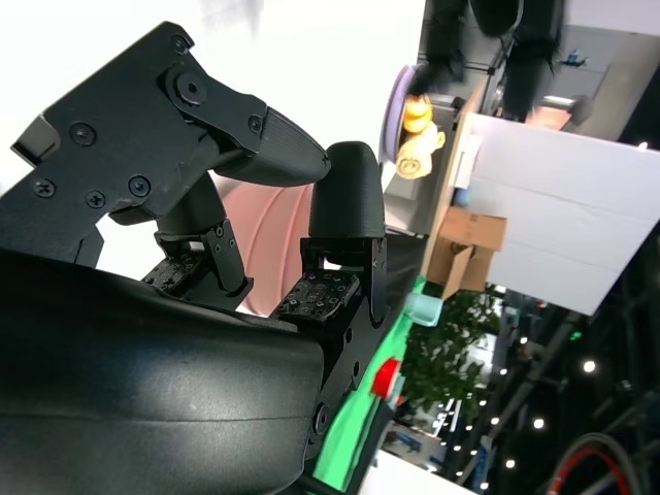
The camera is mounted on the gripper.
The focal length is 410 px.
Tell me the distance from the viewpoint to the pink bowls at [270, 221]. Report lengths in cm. The depth is 33.1 cm.
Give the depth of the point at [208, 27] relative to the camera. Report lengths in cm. Estimated at 26.4 cm.
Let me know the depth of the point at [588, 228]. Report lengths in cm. 158.6 cm or so.
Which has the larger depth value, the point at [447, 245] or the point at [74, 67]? I think the point at [447, 245].
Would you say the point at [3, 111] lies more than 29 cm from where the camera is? no
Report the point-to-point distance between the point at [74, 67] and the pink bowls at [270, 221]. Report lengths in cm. Somewhere around 17.0 cm.
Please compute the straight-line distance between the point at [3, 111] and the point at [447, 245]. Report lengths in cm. 172.9 cm or so.
